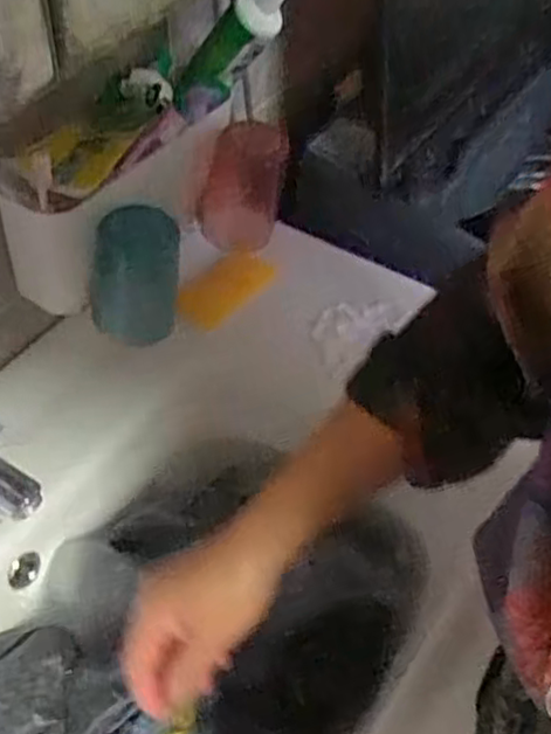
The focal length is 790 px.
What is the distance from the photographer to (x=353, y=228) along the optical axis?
0.840 m

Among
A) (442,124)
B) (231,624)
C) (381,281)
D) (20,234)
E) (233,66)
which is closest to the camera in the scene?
(231,624)

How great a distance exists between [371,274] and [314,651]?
0.356 m

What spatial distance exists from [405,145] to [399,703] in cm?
52.5

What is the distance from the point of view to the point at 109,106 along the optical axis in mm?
588

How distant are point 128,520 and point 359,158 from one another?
0.417 meters

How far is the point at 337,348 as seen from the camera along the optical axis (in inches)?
28.33

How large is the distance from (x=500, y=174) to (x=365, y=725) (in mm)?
640

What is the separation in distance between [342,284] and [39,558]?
0.369 m

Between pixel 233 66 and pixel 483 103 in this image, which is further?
pixel 483 103

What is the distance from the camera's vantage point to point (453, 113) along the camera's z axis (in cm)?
86.1

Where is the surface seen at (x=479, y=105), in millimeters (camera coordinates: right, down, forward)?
(211, -272, 893)

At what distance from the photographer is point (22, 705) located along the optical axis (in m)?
0.494

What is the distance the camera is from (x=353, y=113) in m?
0.842

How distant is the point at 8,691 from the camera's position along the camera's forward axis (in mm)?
504

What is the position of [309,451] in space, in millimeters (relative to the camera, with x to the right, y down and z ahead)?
(18, 48, 436)

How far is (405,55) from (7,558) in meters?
0.630

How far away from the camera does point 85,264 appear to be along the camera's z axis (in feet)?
1.911

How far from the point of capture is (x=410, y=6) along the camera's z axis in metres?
0.815

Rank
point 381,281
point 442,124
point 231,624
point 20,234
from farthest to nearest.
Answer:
point 442,124 > point 381,281 > point 20,234 > point 231,624

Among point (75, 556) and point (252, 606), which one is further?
point (75, 556)

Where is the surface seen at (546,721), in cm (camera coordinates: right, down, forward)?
(9.8, 12.9, 28.5)
